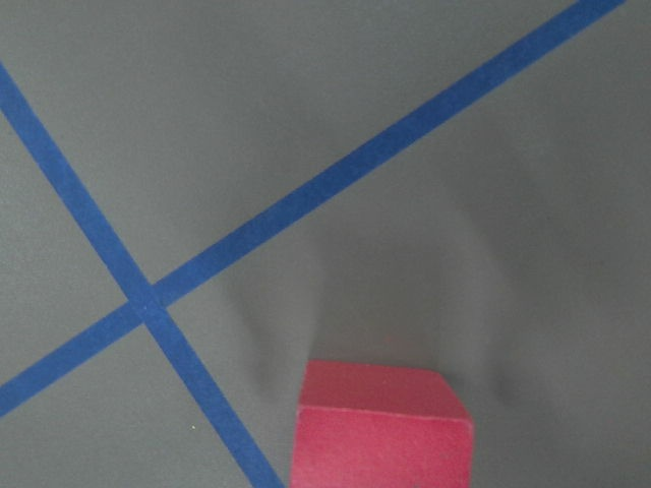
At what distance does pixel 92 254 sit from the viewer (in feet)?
0.60

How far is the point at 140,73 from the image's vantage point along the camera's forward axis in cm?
18.0

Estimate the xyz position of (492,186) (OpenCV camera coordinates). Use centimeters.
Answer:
(6.3, -2.3, 17.9)

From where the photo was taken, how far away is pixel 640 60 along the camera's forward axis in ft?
0.58

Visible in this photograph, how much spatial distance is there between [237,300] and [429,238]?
0.254ft

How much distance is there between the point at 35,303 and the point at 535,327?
0.633 feet

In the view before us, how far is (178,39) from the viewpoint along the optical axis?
17.9 cm

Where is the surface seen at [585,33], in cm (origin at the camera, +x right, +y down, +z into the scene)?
(9.8, -8.0, 17.6)

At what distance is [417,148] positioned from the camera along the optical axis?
0.18 meters

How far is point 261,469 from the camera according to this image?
18.4 centimetres

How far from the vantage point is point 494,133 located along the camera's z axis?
0.18 m

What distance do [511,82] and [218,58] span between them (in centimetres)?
11.1

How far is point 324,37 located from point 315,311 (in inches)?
4.10

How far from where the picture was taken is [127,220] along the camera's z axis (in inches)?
7.14

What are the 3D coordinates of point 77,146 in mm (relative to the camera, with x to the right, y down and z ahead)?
(-95, -38, 181)

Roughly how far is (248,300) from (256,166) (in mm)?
52

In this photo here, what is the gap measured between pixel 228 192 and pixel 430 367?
0.337 ft

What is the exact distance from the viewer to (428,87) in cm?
17.8
